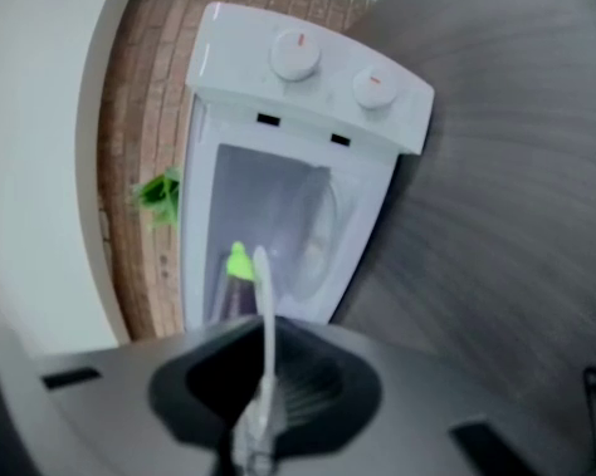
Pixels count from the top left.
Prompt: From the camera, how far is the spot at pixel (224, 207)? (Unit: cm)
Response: I'd say 43 cm.

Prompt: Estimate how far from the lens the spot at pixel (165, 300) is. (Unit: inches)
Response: About 26 in.

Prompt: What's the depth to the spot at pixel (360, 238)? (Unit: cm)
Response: Somewhere near 25 cm.

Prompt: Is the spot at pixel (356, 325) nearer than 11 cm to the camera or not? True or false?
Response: False.

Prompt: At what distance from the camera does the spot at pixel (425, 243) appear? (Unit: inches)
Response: Approximately 7 in.

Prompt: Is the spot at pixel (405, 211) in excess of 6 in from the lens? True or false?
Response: True.

